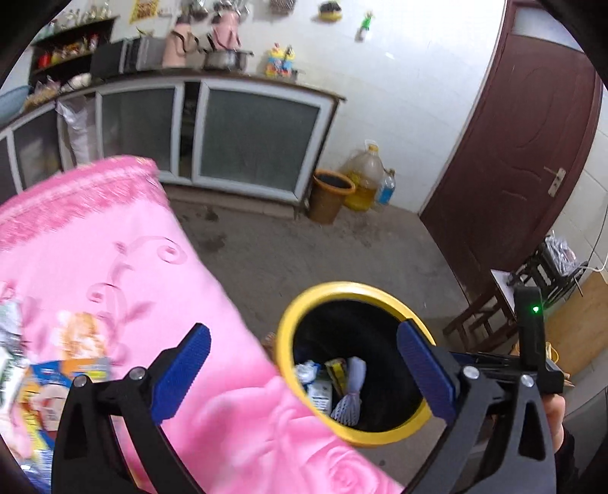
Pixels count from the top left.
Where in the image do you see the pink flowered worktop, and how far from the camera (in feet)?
[114, 266], 0.7 ft
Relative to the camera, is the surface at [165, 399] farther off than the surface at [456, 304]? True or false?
false
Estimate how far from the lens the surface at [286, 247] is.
It's roughly 3.8 ft from the lens.
